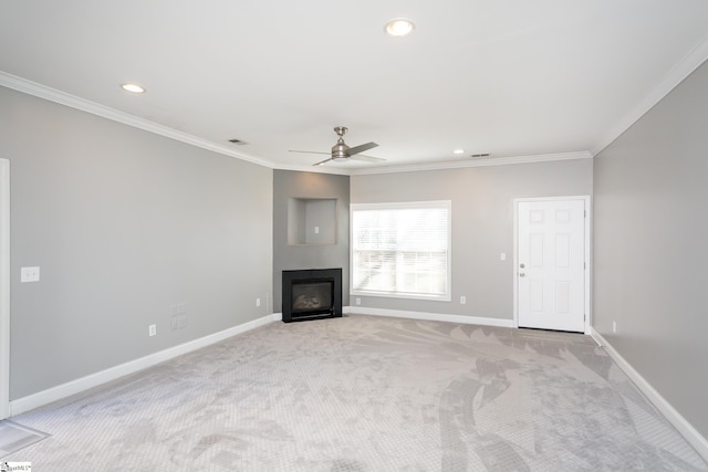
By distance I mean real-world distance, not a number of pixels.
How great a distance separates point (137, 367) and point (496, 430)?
3518 millimetres

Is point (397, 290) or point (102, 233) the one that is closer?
point (102, 233)

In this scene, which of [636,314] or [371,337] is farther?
[371,337]

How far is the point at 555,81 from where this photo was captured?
2908 millimetres

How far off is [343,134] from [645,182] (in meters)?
2.97

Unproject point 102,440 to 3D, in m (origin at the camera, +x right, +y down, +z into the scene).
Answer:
(-1.74, 1.41, 2.56)

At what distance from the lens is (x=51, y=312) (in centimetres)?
316

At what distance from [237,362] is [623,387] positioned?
390 centimetres

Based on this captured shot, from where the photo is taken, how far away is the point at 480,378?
12.1 ft

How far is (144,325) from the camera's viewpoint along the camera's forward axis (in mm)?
3986

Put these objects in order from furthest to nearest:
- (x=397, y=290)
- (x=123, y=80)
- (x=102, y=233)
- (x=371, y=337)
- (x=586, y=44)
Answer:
(x=397, y=290)
(x=371, y=337)
(x=102, y=233)
(x=123, y=80)
(x=586, y=44)

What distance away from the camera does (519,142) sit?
4.73 metres

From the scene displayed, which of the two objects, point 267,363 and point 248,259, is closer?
point 267,363

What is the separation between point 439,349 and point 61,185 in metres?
4.31

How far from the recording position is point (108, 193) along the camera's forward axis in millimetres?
3627

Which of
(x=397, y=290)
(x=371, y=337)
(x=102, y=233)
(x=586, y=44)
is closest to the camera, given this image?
(x=586, y=44)

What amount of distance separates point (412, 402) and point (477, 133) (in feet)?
9.90

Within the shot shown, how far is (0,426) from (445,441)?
3234 millimetres

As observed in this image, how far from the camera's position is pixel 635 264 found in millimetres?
3598

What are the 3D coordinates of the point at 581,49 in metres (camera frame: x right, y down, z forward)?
(1.48, -1.21, 2.41)

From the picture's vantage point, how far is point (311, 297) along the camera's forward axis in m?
6.47

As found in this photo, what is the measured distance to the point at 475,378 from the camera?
3699 mm

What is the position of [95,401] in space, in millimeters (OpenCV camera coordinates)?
(-2199, 1413, 3156)
